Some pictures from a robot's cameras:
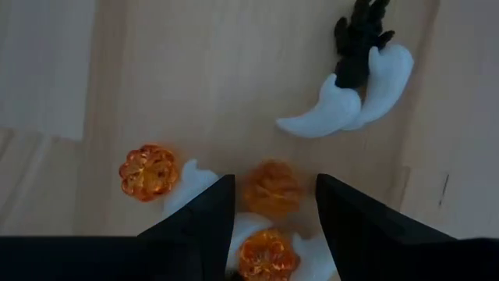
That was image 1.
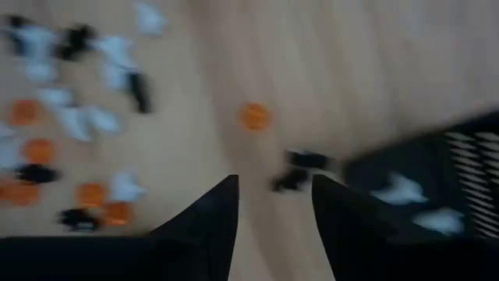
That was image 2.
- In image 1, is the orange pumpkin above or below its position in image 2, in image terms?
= below
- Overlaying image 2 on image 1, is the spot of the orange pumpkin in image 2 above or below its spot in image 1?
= above
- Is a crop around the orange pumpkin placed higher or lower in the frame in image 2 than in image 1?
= higher
